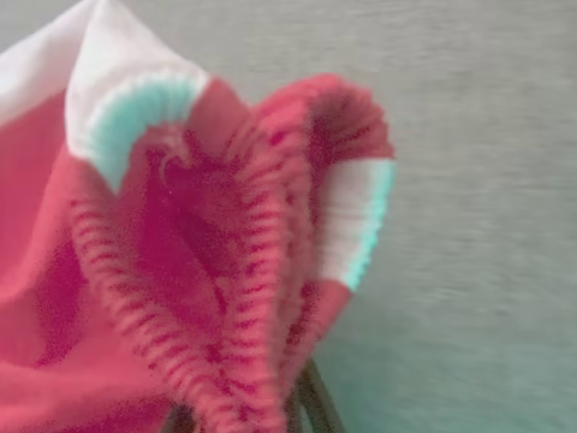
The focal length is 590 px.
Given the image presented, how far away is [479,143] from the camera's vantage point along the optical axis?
0.150 m

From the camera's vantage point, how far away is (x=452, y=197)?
14.2 centimetres

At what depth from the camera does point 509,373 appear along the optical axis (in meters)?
0.114

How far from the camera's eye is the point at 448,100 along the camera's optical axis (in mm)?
161

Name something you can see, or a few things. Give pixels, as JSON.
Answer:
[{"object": "ribbed red hem", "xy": [244, 322]}]

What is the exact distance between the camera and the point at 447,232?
0.447ft

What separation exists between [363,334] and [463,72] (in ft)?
0.261

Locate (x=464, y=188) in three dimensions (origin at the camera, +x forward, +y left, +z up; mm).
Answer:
(143, -40, 6)

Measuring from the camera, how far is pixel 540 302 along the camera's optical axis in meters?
0.122

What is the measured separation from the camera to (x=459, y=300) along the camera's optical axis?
0.125m

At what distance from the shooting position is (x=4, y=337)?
128 millimetres

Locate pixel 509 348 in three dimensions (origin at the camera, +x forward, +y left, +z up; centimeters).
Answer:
(11.7, -4.3, -2.6)
